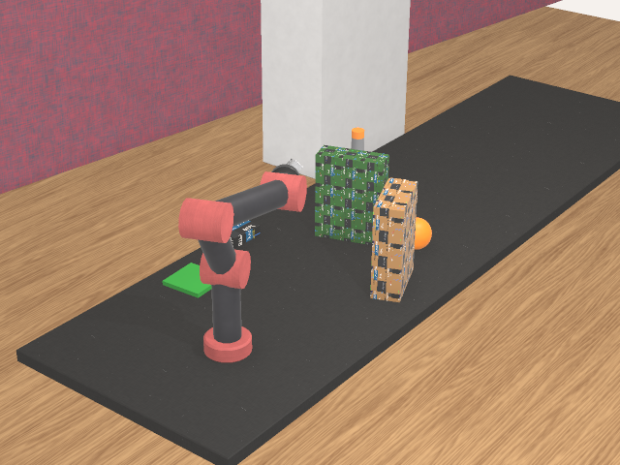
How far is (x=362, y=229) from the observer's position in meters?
2.720

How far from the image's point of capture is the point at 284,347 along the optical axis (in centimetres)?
235.4

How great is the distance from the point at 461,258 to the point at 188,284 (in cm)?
62.2

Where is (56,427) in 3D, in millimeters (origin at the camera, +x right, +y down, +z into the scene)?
(-732, 564, 3416)

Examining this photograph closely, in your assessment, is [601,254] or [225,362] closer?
[225,362]

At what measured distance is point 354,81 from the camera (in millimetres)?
4880

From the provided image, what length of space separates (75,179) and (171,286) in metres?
2.465

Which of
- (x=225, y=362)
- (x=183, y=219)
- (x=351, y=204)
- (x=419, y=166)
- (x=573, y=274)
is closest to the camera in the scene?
(x=183, y=219)

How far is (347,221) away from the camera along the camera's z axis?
2725mm

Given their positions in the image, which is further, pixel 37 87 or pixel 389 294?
pixel 37 87

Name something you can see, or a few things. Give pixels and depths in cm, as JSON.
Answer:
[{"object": "tile", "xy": [188, 281], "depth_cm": 256.3}]

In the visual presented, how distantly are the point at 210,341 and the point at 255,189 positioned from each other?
1.033 ft

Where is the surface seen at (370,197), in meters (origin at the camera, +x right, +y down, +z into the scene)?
(0.137, -0.080, 2.676)

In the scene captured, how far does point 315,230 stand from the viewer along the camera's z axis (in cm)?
276.5

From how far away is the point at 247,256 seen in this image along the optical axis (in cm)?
225.0

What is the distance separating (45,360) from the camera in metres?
2.307

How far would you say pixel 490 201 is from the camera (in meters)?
2.936

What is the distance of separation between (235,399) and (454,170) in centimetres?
114.6
